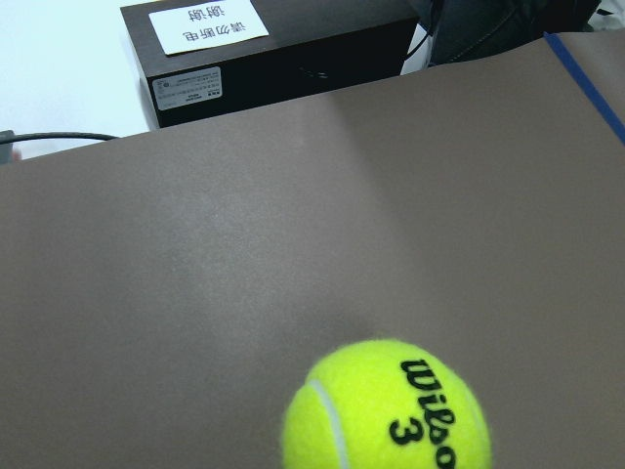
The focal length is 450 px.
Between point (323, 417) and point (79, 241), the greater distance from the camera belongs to point (79, 241).
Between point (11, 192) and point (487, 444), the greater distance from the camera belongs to point (11, 192).
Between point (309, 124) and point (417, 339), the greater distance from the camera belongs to point (309, 124).
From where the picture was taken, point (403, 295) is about 8.5 inches away.
